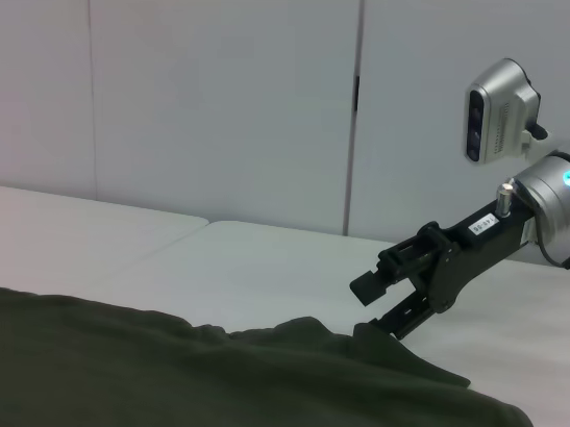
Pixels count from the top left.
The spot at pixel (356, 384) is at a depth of 17.3 inches.
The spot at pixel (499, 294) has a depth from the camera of 25.6 inches.
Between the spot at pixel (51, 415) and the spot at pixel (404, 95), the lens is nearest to the spot at pixel (51, 415).
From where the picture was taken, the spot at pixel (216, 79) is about 33.1 inches away.
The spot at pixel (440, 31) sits 28.9 inches from the camera.
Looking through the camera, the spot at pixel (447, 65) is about 29.2 inches away.
